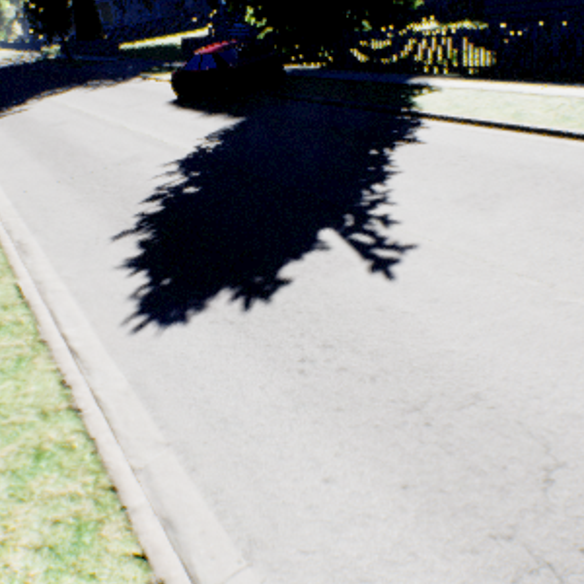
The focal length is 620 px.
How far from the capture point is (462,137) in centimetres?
1169

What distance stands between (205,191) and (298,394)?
634cm

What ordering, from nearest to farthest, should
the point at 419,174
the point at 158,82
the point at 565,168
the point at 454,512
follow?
the point at 454,512 < the point at 565,168 < the point at 419,174 < the point at 158,82

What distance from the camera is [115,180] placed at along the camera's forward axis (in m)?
12.7

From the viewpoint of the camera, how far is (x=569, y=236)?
24.3ft

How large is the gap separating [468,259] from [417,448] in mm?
3110

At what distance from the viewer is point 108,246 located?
30.6ft

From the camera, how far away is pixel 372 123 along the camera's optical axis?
13.7 m

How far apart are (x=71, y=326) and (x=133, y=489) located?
3159mm

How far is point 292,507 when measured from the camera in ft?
14.5

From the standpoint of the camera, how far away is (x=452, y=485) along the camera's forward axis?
440cm

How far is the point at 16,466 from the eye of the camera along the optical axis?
498 cm

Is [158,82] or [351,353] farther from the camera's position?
[158,82]

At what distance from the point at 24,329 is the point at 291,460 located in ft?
12.7

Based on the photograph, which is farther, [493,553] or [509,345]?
[509,345]

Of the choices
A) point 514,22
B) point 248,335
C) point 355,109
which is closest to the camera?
point 248,335

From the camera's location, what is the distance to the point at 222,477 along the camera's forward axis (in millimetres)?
4747

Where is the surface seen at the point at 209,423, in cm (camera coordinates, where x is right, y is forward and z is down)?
(-71, 532, 107)

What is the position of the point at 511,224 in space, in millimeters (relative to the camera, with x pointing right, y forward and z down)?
(2697, 7903, -877)

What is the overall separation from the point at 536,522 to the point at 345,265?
13.0 ft

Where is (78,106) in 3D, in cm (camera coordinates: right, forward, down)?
(-846, 2346, -739)

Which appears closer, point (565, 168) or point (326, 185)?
point (565, 168)

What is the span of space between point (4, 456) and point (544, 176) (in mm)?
7926
